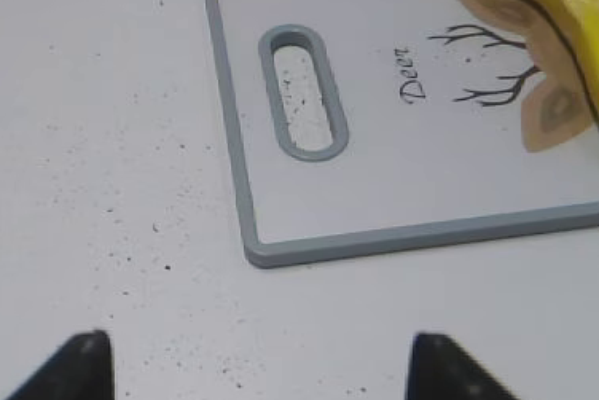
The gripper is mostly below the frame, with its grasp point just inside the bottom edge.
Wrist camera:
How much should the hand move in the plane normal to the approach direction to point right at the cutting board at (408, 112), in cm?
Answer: Right 8.8 cm; down 4.6 cm.
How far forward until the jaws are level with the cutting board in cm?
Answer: Approximately 33.3 cm.
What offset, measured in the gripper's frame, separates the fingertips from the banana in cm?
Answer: Right 19.0 cm; up 0.9 cm; forward 35.5 cm.
